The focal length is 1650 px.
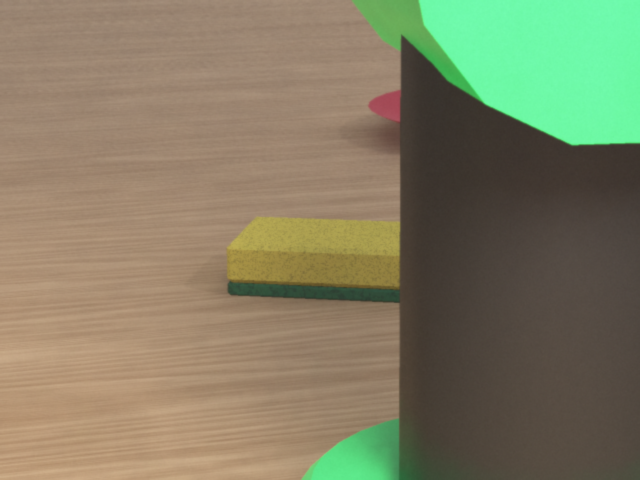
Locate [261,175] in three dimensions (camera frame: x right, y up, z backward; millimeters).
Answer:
(-36, 39, -1011)

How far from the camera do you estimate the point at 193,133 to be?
3.765 ft

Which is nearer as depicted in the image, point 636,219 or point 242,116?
point 636,219

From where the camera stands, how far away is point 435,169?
1.333ft

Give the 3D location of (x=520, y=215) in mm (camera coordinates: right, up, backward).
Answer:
(48, 6, -396)

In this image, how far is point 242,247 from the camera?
750 millimetres

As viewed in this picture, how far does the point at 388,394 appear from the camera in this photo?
0.63 meters

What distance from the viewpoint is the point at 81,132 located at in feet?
3.79

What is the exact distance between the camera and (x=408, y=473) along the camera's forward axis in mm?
439

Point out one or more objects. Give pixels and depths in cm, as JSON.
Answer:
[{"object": "sponge", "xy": [316, 259], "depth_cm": 74.4}]

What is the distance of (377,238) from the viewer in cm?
76.0

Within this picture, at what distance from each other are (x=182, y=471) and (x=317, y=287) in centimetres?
20.7

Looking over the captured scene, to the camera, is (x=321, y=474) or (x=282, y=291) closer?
(x=321, y=474)

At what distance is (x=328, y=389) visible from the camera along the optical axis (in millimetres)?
632

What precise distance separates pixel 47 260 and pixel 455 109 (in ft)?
1.50

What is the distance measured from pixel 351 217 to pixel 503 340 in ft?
1.64

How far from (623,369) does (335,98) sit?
0.89 meters

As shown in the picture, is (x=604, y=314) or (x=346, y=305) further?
(x=346, y=305)
